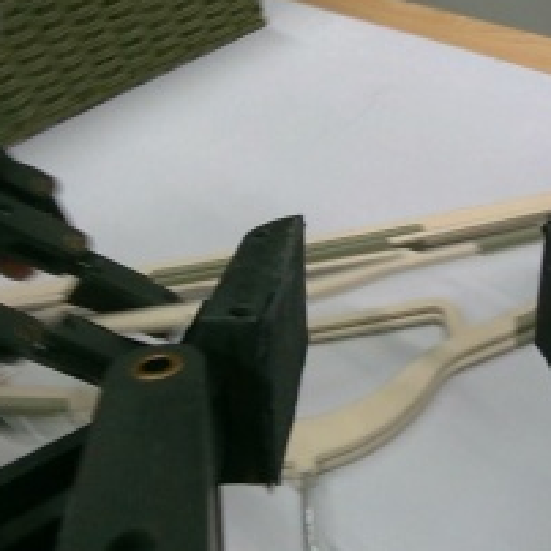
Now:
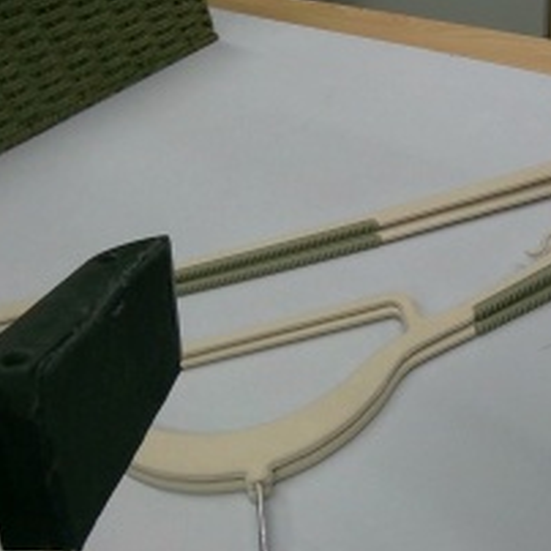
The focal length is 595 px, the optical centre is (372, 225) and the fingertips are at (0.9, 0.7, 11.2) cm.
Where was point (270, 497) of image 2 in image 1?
[314, 487]
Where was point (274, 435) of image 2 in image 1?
[322, 428]
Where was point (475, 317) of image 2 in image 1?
[516, 329]
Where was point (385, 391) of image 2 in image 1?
[428, 393]
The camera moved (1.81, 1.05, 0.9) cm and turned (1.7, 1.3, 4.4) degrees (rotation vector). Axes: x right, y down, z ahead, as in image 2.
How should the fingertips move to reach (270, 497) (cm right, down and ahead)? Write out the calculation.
In image 1: (314, 487)
Lens distortion: small
Without the rotation = (314, 487) rotated by (-1.7, -1.3, -4.4) degrees = (321, 513)
Disparity in x = 321 − 270 = 51 px
Pixels from centre = 321 − 372 = -51 px
Depth = (focal length × move right − pixels from centre × move ahead) / disparity = (595 × 1.81 − (-51) × 0.9) / 51 = (1076.95 − (-45.9)) / 51 = 1122.85 / 51 = 22.0 cm
Right of the camera = (x − centre x) × depth / focal length = (270 − 372) × 22.0 / 595 = -3.8 cm
Down from the camera = (y − centre y) × depth / focal length = (497 − 225) × 22.0 / 595 = 10.1 cm
From the fingertips = (right, down, depth) − fingertips = (-3.8, 10.1, 22.0) − (0.9, 0.7, 11.2) = (-4.7, 9.4, 10.8) cm
Between the fingers? no
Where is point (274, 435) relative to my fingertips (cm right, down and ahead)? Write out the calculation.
In image 1: (322, 428)
Lens distortion: small
Without the rotation = (322, 428) rotated by (-1.7, -1.3, -4.4) degrees = (324, 452)
Disparity in x = 324 − 274 = 50 px
Pixels from centre = 324 − 372 = -48 px
Depth = (focal length × move right − pixels from centre × move ahead) / disparity = (595 × 1.81 − (-48) × 0.9) / 50 = (1076.95 − (-43.2)) / 50 = 1120.15 / 50 = 22.4 cm
Right of the camera = (x − centre x) × depth / focal length = (274 − 372) × 22.4 / 595 = -3.7 cm
Down from the camera = (y − centre y) × depth / focal length = (435 − 225) × 22.4 / 595 = 7.9 cm
From the fingertips = (right, down, depth) − fingertips = (-3.7, 7.9, 22.4) − (0.9, 0.7, 11.2) = (-4.6, 7.2, 11.2) cm
Between the fingers? no
